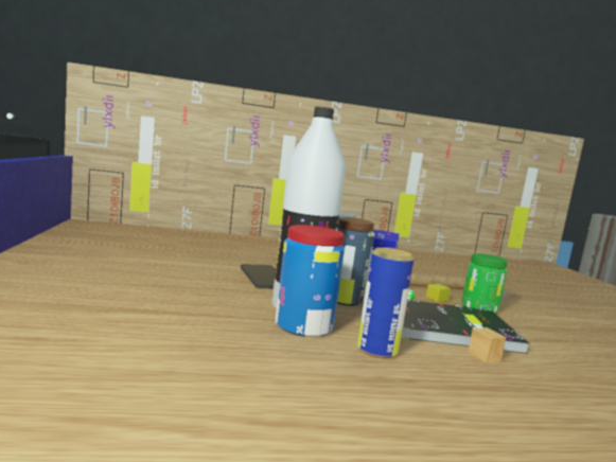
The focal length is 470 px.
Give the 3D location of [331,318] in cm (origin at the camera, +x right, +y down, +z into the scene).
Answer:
(3.2, 11.9, 63.8)

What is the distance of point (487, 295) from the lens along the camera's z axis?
83.3cm

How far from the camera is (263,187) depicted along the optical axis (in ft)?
4.221

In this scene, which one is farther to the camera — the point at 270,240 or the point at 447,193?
the point at 447,193

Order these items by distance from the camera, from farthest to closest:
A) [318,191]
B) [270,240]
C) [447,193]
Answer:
[447,193] → [270,240] → [318,191]

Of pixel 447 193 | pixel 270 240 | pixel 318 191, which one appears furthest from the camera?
pixel 447 193

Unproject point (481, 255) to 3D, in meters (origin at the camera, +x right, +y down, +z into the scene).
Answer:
(0.315, 0.045, 0.855)

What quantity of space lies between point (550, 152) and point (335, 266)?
42.92 inches

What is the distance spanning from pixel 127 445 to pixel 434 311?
53.3 cm

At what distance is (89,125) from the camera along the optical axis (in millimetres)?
1183

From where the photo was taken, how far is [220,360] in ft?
1.733

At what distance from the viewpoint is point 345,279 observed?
0.773 metres

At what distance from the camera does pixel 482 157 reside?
1382mm

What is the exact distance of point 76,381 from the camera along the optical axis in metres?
0.446

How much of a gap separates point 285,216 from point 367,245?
15.1 centimetres

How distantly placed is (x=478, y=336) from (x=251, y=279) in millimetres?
398

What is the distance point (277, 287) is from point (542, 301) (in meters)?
0.598

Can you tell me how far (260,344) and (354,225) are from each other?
0.269 meters

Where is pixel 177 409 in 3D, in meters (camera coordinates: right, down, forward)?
(-0.119, 0.162, 0.422)

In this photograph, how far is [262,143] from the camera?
1.265 meters

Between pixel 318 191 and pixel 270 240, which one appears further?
pixel 270 240

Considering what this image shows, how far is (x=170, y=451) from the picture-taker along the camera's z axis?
0.364m

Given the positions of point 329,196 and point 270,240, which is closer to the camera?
point 329,196
